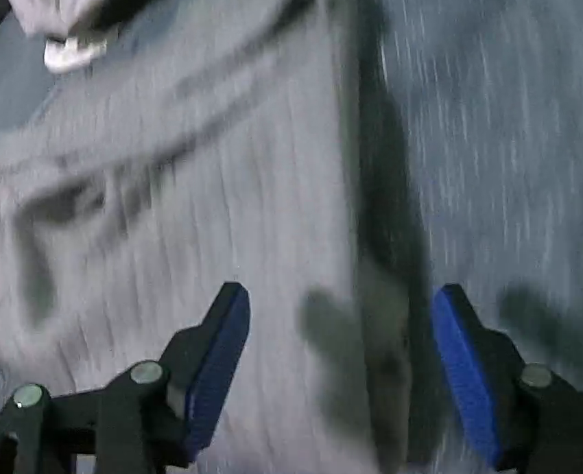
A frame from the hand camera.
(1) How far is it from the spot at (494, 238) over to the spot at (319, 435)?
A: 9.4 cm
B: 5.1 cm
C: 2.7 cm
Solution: A
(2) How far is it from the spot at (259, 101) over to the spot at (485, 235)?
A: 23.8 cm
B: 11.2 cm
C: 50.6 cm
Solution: B
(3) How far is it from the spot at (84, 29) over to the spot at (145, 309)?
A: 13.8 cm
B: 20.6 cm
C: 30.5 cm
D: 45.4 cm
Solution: C
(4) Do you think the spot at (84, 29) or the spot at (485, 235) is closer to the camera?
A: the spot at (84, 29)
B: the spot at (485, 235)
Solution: B
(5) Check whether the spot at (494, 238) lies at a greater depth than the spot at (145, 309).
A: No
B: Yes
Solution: A
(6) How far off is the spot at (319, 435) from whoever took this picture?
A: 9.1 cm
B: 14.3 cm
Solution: B
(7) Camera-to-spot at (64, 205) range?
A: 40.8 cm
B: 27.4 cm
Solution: B
